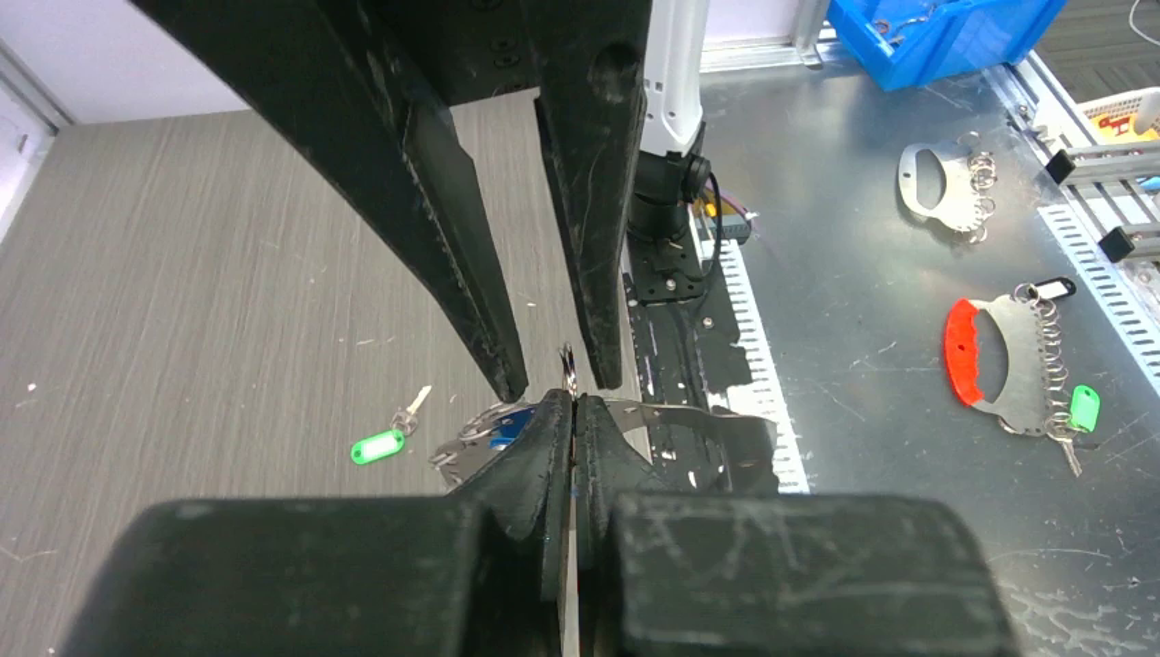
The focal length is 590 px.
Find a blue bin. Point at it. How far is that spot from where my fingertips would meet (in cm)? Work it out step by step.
Where the fingertips would meet: pixel (569, 403), depth ≈ 14.9 cm
Blue bin: pixel (969, 34), depth ≈ 69.9 cm
Forward = object depth − fingertip depth = 69.9 − 14.9 = 55.0 cm
Right of the fingertips ≈ 46.8 cm
Down from the fingertips ≈ -37.3 cm
Straight-line distance = √(forward² + right² + down²) = √(55.0² + 46.8² + (-37.3)²) = 81.3 cm
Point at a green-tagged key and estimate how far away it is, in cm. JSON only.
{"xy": [1085, 400], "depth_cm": 52.6}
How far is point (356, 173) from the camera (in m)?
0.100
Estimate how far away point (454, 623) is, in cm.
3.4
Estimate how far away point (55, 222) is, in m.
0.692
